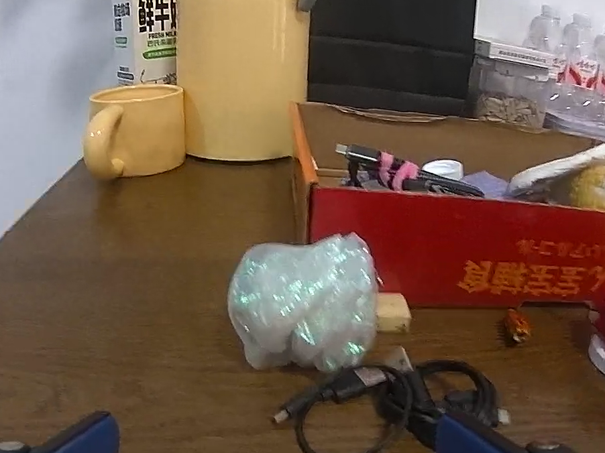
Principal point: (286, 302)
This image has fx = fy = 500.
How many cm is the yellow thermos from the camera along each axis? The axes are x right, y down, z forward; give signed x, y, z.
(-3.4, -23.9, 43.2)
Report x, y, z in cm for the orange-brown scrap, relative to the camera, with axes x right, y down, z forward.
(12.7, 1.9, 24.4)
